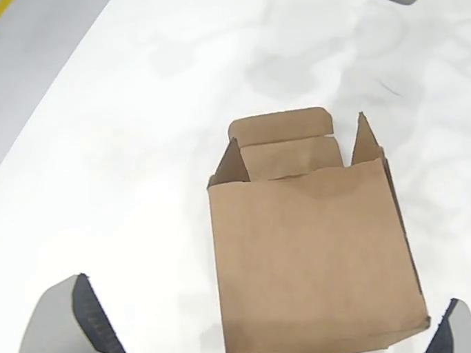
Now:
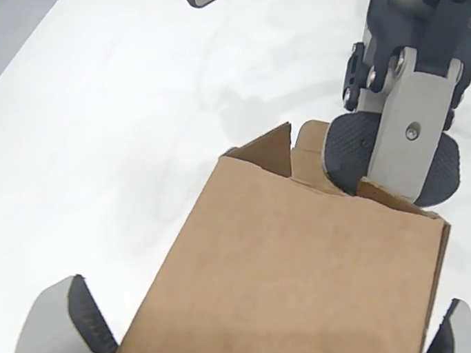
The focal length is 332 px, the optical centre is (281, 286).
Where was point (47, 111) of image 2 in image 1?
[127, 67]
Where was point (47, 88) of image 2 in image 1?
[128, 46]
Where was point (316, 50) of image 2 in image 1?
[368, 28]
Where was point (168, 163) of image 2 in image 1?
[222, 124]
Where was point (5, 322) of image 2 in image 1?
[86, 238]
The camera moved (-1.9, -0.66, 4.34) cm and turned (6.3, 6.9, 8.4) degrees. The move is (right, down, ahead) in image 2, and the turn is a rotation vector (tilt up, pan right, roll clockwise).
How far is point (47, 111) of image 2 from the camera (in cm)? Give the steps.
Match in image 1: (127, 67)
Lens distortion: too large to triangulate
Estimated depth ≈ 24.1 cm
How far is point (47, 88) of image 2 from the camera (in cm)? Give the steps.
Match in image 1: (128, 46)
Lens distortion: too large to triangulate
Estimated depth ≈ 25.1 cm
